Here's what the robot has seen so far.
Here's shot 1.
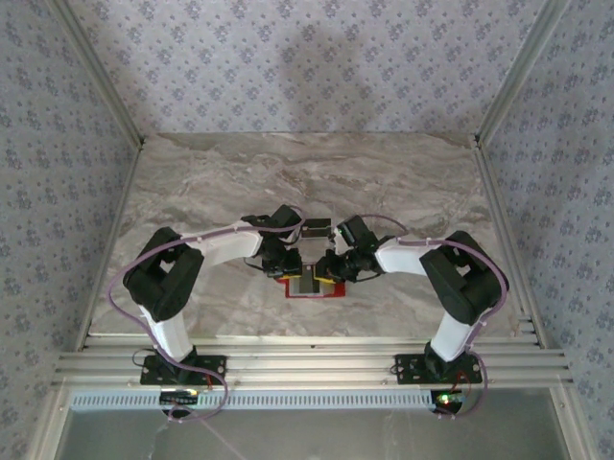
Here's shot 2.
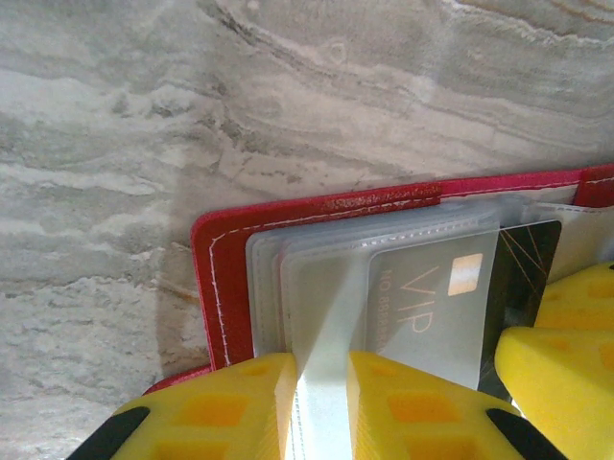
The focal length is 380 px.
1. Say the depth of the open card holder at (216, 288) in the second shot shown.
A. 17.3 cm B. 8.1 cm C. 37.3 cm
B. 8.1 cm
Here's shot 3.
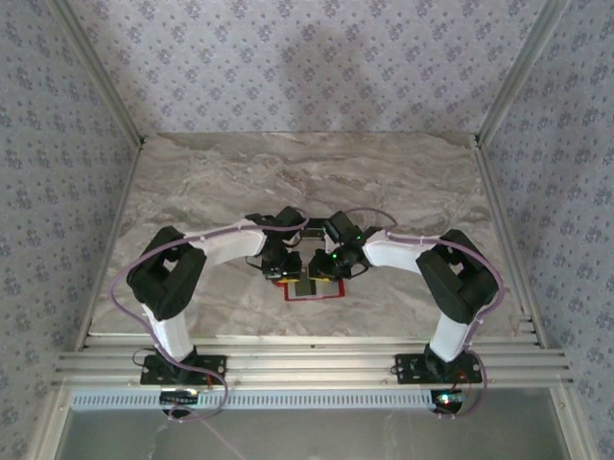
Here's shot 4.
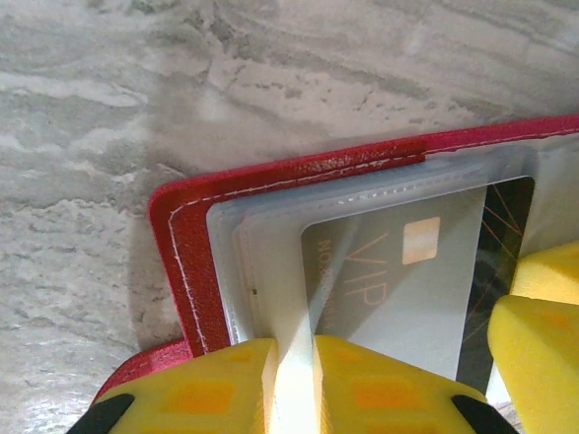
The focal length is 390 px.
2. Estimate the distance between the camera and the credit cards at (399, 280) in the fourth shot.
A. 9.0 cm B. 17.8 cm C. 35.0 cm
A. 9.0 cm
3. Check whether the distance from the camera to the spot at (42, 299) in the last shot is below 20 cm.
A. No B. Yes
B. Yes
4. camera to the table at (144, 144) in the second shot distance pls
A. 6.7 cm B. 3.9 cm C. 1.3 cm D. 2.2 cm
A. 6.7 cm
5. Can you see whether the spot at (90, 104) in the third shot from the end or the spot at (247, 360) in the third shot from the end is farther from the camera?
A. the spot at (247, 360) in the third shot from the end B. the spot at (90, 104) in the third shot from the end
A. the spot at (247, 360) in the third shot from the end
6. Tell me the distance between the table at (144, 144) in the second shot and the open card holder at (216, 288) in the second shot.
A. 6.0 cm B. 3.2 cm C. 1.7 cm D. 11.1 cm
B. 3.2 cm
